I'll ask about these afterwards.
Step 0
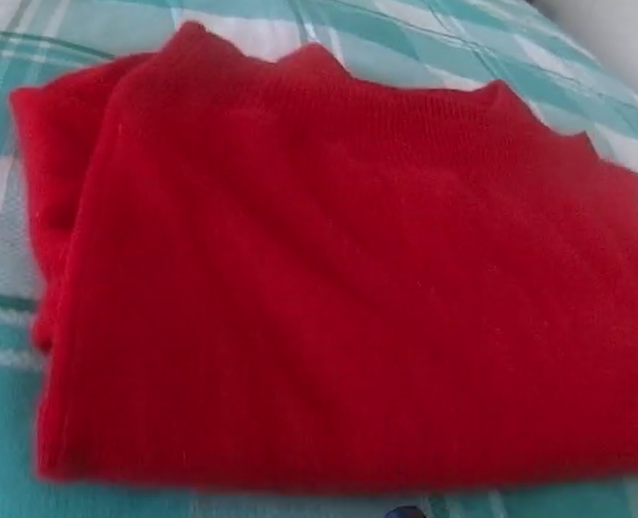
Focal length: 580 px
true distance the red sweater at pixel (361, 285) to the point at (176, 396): 2.9 inches
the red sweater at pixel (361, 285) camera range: 7.3 inches
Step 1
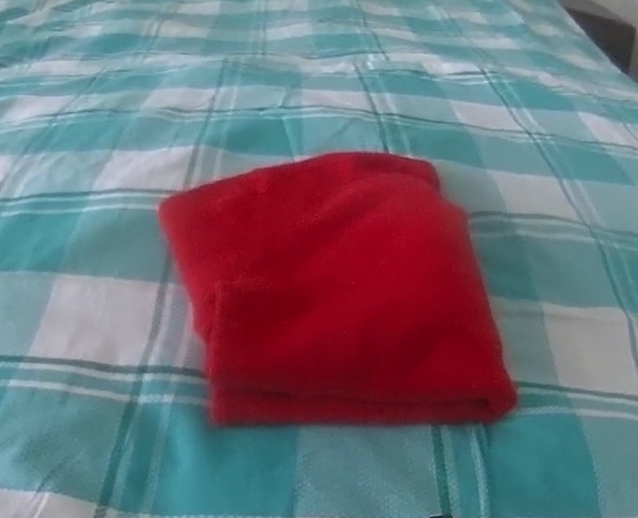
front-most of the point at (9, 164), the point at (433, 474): the point at (433, 474)
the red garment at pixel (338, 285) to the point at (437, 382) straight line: 3.5 inches
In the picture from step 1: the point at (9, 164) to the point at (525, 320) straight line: 18.5 inches
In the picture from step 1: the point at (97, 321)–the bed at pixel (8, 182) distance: 8.2 inches
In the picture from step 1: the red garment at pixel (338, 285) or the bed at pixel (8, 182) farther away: the bed
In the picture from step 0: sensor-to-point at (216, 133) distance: 9.0 inches
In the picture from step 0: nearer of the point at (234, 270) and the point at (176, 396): the point at (176, 396)
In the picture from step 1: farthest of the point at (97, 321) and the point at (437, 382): the point at (97, 321)
